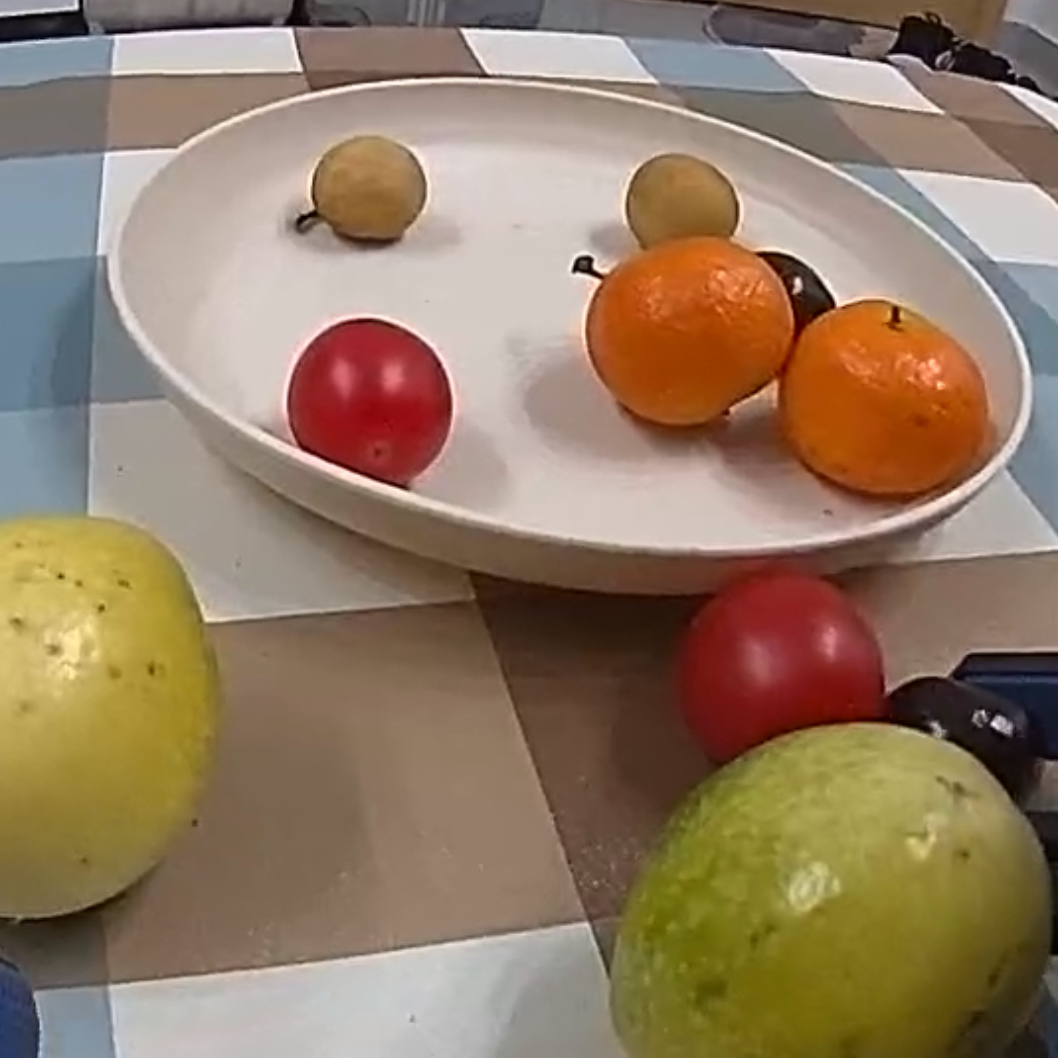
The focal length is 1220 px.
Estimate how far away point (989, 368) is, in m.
0.294
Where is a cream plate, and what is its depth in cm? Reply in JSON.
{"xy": [220, 319], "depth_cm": 29.1}
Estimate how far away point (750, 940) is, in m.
0.134
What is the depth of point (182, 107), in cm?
39.3
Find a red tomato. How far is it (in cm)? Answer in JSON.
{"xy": [776, 667], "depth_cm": 19.3}
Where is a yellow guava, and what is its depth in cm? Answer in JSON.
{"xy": [32, 716], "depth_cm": 14.5}
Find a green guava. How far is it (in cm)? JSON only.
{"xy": [829, 930], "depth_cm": 13.2}
